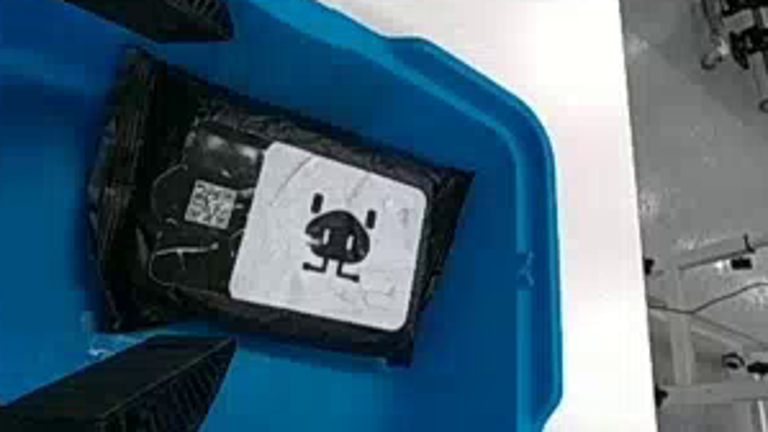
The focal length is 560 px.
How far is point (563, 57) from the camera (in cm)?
41.5
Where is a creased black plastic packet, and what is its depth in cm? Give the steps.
Location: (273, 227)
Edges: (91, 178), (427, 300)
Apparent span = sqrt((427 - 91)^2 + (300 - 178)^2) = 357 px
Physical span: about 12.4 cm
Distance from the camera = focal length * physical span / apparent span = 560 * 12.4 / 357 = 19.5 cm
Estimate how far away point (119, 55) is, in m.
0.19
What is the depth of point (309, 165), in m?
0.20
